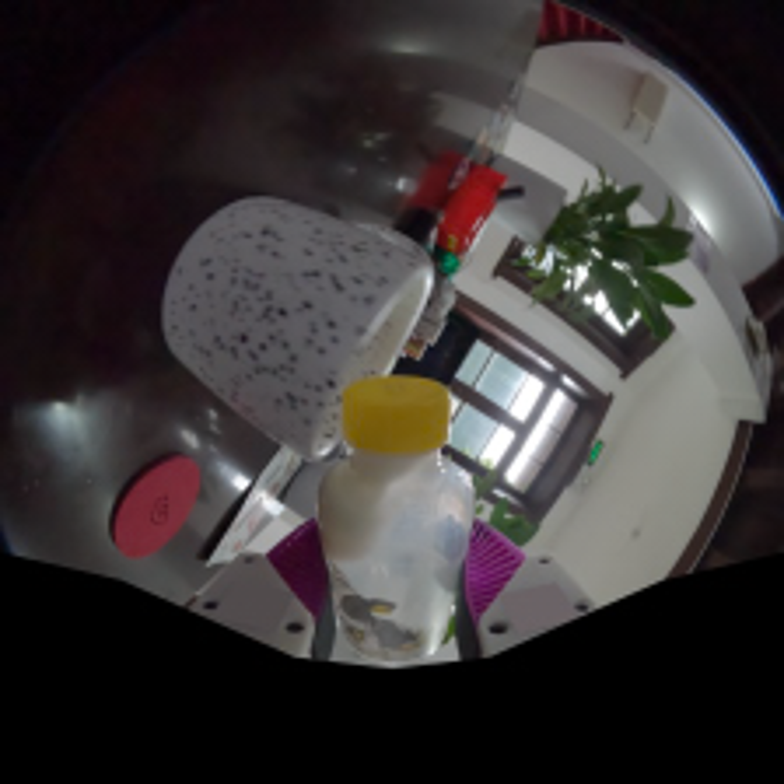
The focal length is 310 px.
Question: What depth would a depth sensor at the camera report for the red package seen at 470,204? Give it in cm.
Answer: 35.7 cm.

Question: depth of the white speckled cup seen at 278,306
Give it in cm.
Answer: 7.8 cm.

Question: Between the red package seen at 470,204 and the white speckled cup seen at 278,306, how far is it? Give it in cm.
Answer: 39.0 cm.

